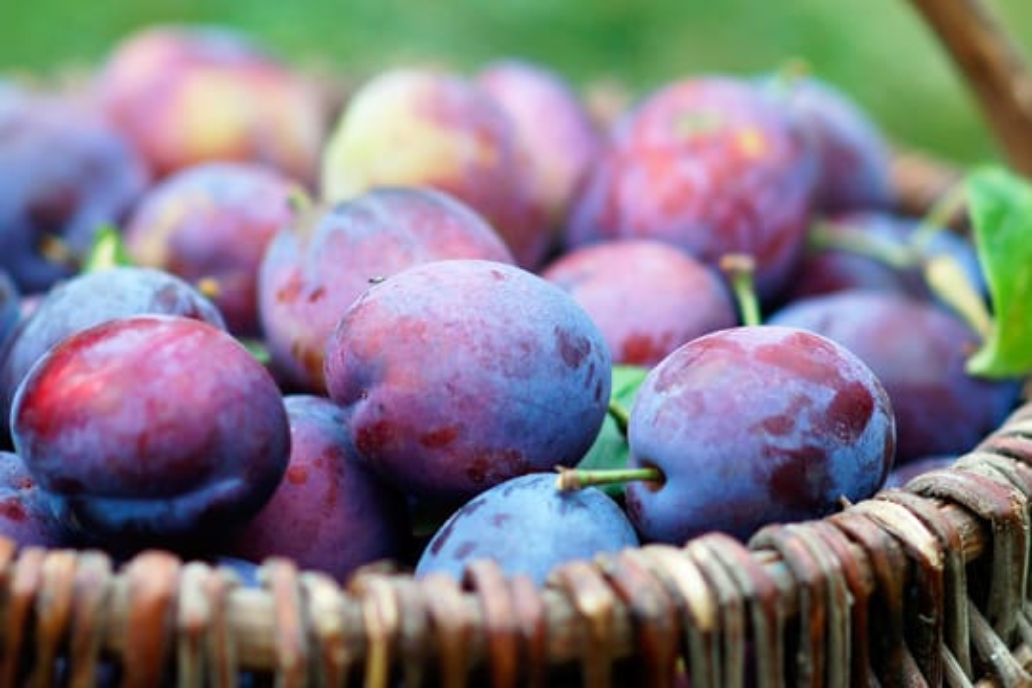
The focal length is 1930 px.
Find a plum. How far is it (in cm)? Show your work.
Position in the image: (467, 375)
Edge pixels: (325, 371), (608, 379)
Span in the image = √((608 - 325)² + (379 - 371)²) = 283 px
True span ≈ 4.7 cm
Depth = focal length × true span / span in the image = 1930 × 4.7 / 283 = 32.1 cm
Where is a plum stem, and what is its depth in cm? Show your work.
Position in the image: (604, 476)
Edge pixels: (557, 478), (662, 474)
Span in the image = √((662 - 557)² + (478 - 474)²) = 105 px
True span ≈ 1.7 cm
Depth = focal length × true span / span in the image = 1930 × 1.7 / 105 = 31.2 cm
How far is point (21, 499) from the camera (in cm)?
32.2
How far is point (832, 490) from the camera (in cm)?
31.6
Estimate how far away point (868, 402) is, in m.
0.321
